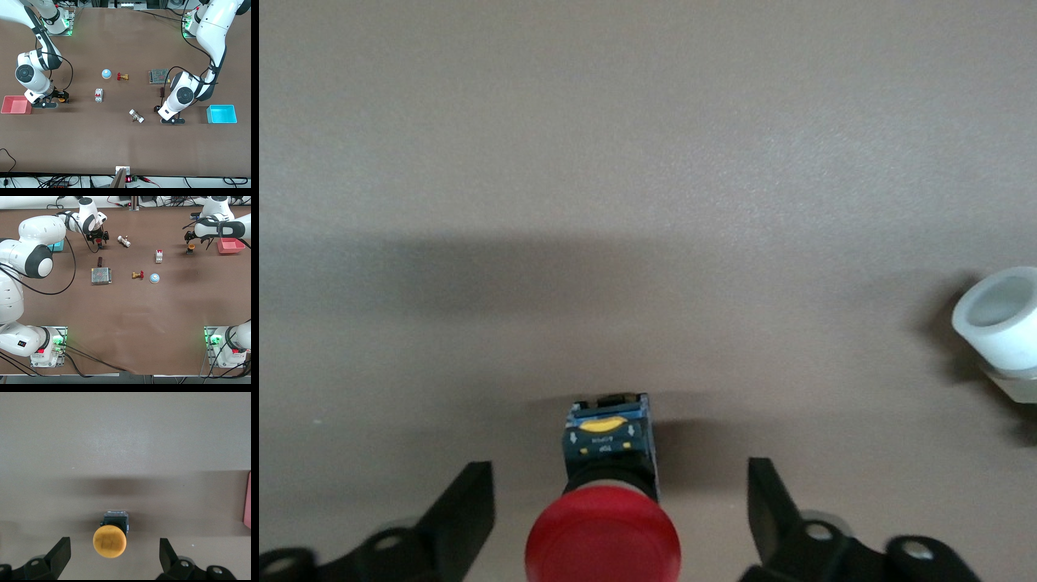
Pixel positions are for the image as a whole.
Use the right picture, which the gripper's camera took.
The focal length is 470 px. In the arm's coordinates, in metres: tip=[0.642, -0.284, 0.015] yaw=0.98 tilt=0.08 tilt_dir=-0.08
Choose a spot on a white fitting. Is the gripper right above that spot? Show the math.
White fitting: at (999, 322)
Spot straight below the gripper: (622, 474)
Offset right in the image ≈ 0.131 m
Offset up in the image ≈ 0.051 m
Image right, in the arm's axes = (cos(yaw), sin(yaw)) = (cos(0.98), sin(0.98)) = (0.557, 0.830)
Image up, in the arm's axes = (-sin(yaw), cos(yaw)) = (-0.830, 0.557)
Move = offset right × image right + offset up × image up = 0.131 × (0.557, 0.830) + 0.051 × (-0.830, 0.557) = (0.031, 0.137) m
New position = tip + move = (0.642, -0.284) + (0.031, 0.137) = (0.673, -0.147) m
Length of the move = √(0.031² + 0.137²) = 0.140 m
Lined up (within 0.02 m)? 0.140 ≥ 0.02, so no
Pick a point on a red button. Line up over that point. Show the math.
Red button: at (605, 547)
Spot straight below the gripper: (622, 474)
Offset right in the image ≈ -0.003 m
Offset up in the image ≈ 0.009 m (as if seen from straight overhead; perspective puts the point's pixel below the landing spot)
Image right, in the arm's axes = (cos(yaw), sin(yaw)) = (cos(0.98), sin(0.98)) = (0.557, 0.830)
Image up, in the arm's axes = (-sin(yaw), cos(yaw)) = (-0.830, 0.557)
Move = offset right × image right + offset up × image up = -0.003 × (0.557, 0.830) + 0.009 × (-0.830, 0.557) = (-0.009, 0.003) m
New position = tip + move = (0.642, -0.284) + (-0.009, 0.003) = (0.633, -0.281) m
Length of the move = √((-0.009)² + 0.003²) = 0.009 m
Lined up already (within 0.02 m)? 0.009 < 0.02, so yes
